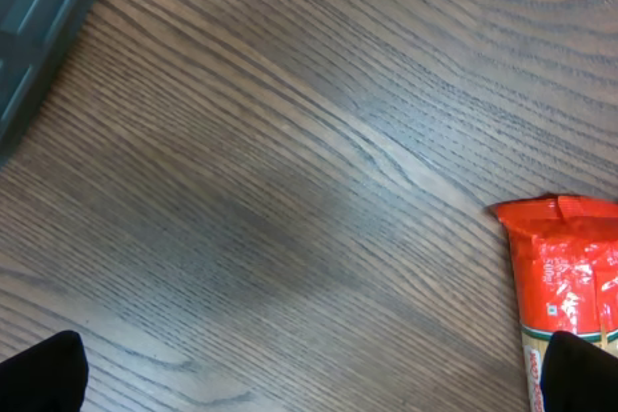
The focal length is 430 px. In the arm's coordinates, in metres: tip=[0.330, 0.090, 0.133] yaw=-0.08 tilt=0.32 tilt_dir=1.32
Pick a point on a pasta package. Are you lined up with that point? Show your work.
Pasta package: at (594, 256)
Spot straight below the gripper: (292, 229)
Gap right in the picture ~ 0.157 m
Gap up in the picture ~ -0.010 m
Picture right, in the arm's axes = (cos(yaw), sin(yaw)) = (cos(-0.08), sin(-0.08)) = (0.997, -0.080)
Picture up, in the arm's axes = (-sin(yaw), cos(yaw)) = (0.080, 0.997)
Move = gap right * picture right + gap up * picture up = 0.157 * (0.997, -0.080) + (-0.010) * (0.080, 0.997) = (0.156, -0.023) m
Target = tip + move = (0.330, 0.090) + (0.156, -0.023) = (0.486, 0.067) m
Length of the move = sqrt(0.156**2 + (-0.023)**2) = 0.158 m
Lined up (within 0.02 m)? 0.158 >= 0.02, so no
